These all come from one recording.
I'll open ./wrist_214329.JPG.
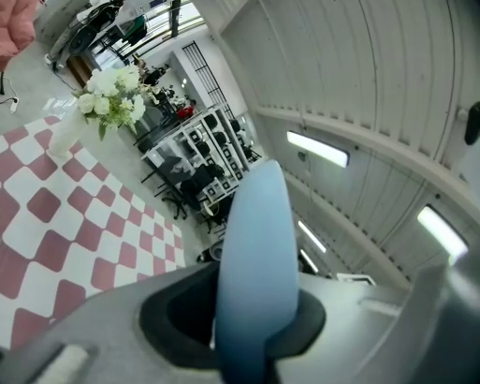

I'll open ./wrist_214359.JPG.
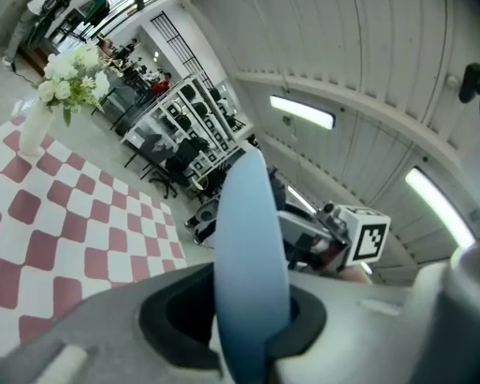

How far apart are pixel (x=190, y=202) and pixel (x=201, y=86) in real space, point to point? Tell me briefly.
8.0 feet
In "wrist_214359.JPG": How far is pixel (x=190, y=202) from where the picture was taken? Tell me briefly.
10.4 feet.
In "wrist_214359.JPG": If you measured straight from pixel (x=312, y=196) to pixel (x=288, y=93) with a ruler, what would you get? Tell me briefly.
I get 10.3 feet.
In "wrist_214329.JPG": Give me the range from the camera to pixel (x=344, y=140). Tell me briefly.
6.0 feet from the camera.
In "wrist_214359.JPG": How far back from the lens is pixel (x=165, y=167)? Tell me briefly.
Depth: 7.3 feet.
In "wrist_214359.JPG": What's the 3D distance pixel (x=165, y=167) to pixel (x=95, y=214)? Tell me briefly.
Looks like 7.1 feet.
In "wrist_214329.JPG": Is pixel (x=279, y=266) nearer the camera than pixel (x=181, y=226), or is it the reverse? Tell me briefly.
Pixel (x=279, y=266) is the nearer one.
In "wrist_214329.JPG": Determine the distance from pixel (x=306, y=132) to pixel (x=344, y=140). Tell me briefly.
Just about 2.7 feet.
